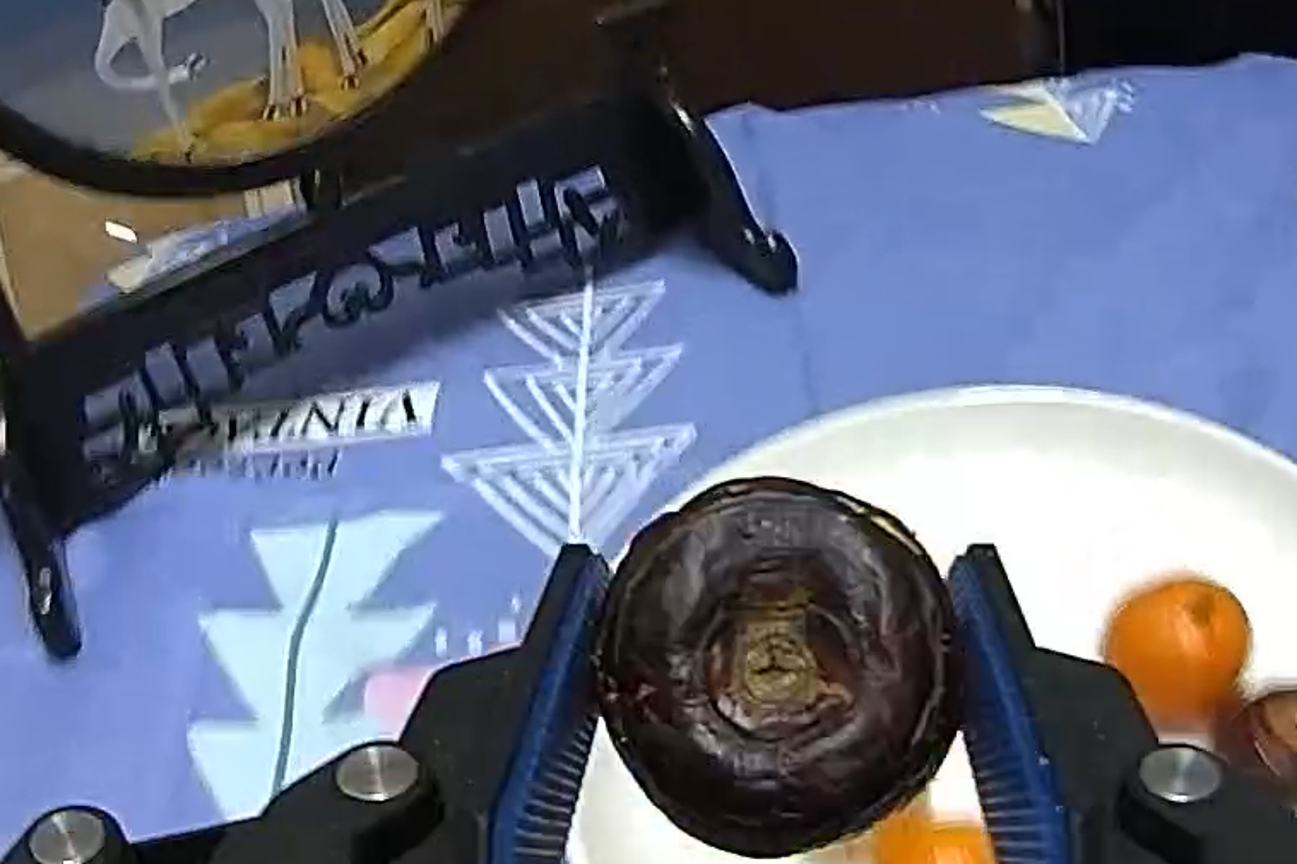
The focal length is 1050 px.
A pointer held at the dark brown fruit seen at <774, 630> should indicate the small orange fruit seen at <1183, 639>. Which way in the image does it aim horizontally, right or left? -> Right.
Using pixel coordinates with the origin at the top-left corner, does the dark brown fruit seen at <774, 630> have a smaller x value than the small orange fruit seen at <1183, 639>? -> Yes.
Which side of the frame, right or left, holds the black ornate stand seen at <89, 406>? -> Left.
